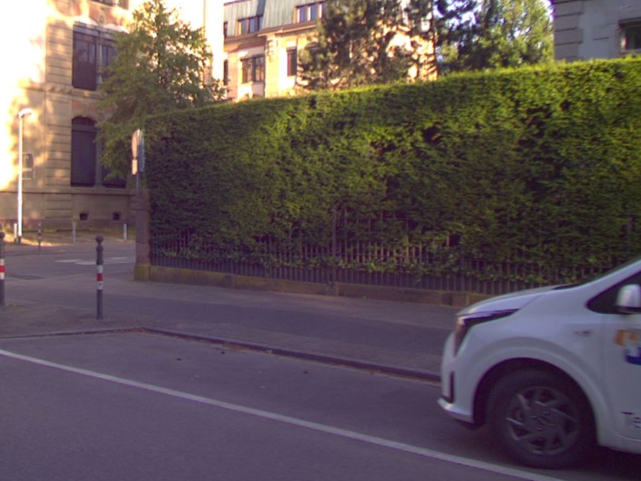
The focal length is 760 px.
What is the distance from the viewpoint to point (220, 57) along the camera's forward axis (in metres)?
45.7

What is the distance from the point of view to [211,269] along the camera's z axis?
13.8 metres

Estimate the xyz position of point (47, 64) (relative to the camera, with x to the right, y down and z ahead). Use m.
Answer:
(-13.10, -8.21, 34.98)

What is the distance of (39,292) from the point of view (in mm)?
10522

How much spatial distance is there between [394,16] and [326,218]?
5.05 meters

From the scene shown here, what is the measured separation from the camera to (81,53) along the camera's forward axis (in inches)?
1464

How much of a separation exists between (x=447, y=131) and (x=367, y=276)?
2462 millimetres

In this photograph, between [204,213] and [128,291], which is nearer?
[128,291]

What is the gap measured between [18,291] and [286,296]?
3.88 meters

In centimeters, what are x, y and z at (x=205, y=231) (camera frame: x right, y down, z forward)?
(-213, -15, 1404)

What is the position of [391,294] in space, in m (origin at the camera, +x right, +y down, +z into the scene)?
(0.95, 0.72, 11.07)

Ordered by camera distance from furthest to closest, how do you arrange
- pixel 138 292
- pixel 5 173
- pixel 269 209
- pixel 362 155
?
pixel 5 173
pixel 269 209
pixel 362 155
pixel 138 292

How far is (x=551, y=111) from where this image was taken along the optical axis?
11736mm

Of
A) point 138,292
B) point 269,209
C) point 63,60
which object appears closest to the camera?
point 138,292

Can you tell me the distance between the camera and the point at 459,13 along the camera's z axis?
15.2 meters

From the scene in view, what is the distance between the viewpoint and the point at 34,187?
34.6m

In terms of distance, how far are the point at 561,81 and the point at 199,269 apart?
22.3 ft

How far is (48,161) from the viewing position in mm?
35073

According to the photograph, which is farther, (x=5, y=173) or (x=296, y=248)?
(x=5, y=173)

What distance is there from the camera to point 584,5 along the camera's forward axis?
1610 cm

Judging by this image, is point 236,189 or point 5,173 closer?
point 236,189

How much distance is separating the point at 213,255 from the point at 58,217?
79.2 ft

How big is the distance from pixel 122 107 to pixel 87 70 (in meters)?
3.94
